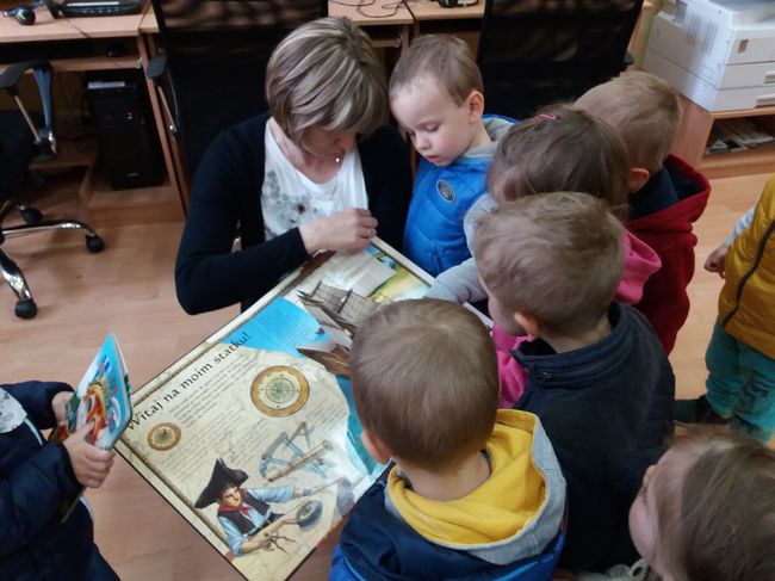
<question>Is it the computer tower or the child with blonde hair located at (578,357) that's closer to the camera?
1. the computer tower 2. the child with blonde hair</question>
<answer>2</answer>
<question>Width of the computer tower please.
1. 0.33m 2. 0.17m</question>
<answer>2</answer>
<question>What is the Euclidean distance between the child with blonde hair located at (578,357) and the computer tower located at (125,131)?
1. 3.31m 2. 1.91m</question>
<answer>2</answer>
<question>Depth reading at the child in pink hoodie located at (553,170)?
1. 0.36m 2. 0.70m 3. 0.19m 4. 1.35m</question>
<answer>4</answer>
